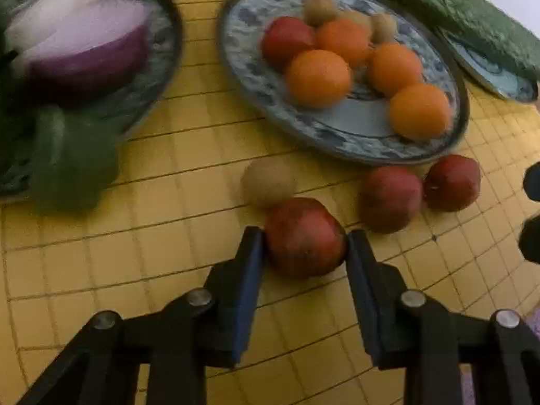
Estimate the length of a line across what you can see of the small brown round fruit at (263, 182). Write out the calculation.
Physical size ≈ 2.3 cm
Opposite edges: (241, 194), (291, 169)
Apparent size = √((291 - 241)² + (194 - 169)²) = 56 px
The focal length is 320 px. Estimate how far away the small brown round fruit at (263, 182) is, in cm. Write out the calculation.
Distance = focal length × physical size / apparent size = 320 × 2.3 / 56 = 13.1 cm
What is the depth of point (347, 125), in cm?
17.3
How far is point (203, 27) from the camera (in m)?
0.19
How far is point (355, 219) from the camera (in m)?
0.15
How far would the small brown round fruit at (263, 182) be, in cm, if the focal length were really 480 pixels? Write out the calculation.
Distance = focal length × physical size / apparent size = 480 × 2.3 / 56 = 19.7 cm
